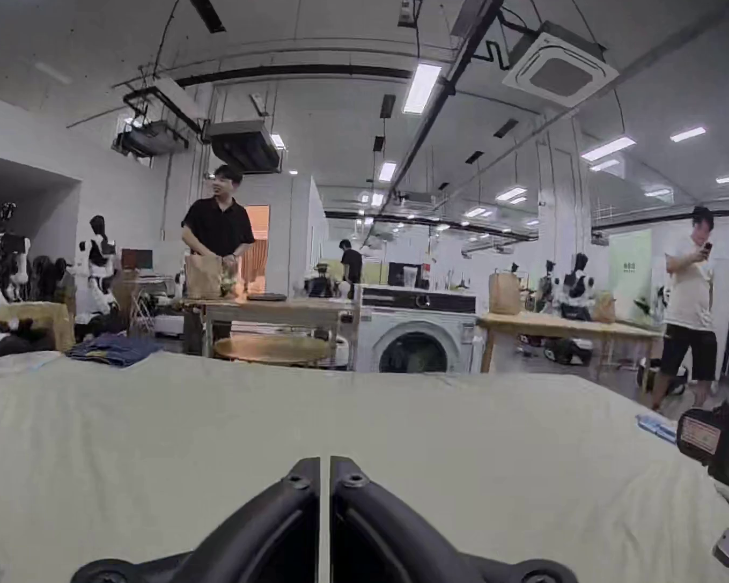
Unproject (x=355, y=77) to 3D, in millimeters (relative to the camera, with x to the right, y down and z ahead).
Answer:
(-28, -4467, 5436)

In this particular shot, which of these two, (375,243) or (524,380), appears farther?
(375,243)

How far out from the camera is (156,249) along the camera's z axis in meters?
5.117

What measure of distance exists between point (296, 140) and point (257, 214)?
2.890m

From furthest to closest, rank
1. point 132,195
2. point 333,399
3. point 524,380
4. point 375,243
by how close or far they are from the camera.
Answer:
point 375,243 → point 132,195 → point 524,380 → point 333,399

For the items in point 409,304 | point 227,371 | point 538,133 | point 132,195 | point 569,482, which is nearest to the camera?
point 569,482

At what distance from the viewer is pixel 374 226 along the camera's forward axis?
8104mm

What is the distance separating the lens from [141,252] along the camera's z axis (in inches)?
173.21

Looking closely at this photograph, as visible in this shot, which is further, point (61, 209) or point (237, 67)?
point (237, 67)

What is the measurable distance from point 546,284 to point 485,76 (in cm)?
416.6

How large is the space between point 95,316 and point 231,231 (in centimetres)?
230.3

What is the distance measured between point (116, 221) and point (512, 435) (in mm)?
5862

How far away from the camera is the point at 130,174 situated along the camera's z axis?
4248 millimetres

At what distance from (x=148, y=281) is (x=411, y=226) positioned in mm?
6422

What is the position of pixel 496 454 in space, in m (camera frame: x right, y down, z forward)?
(0.260, 0.296, 0.494)

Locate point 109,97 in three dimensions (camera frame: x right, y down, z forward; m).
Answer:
(-4.563, -3.929, 3.651)

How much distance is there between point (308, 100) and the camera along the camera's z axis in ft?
20.316

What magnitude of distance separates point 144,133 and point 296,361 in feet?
17.288

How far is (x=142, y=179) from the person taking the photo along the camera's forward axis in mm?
4596

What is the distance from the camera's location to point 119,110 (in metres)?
3.883

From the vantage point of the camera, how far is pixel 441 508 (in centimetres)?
34.0

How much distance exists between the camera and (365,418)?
62.8cm

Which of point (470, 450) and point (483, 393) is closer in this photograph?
point (470, 450)
